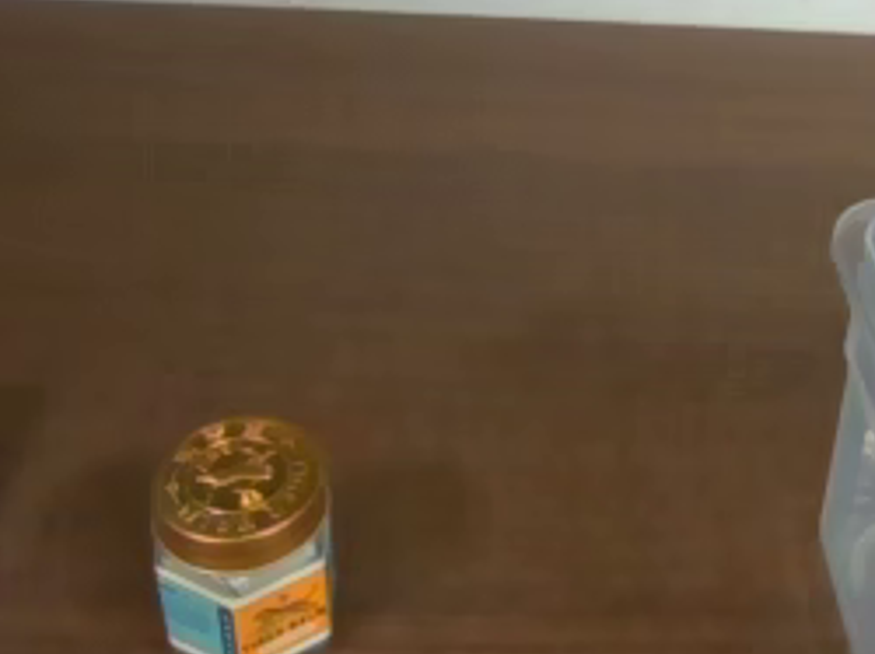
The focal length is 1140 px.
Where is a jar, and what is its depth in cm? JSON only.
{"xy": [243, 547], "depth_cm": 25.1}
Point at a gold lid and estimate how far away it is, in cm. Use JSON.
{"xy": [243, 473], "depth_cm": 26.2}
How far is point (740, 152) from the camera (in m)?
0.509
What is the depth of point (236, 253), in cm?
42.5
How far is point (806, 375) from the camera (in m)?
0.379
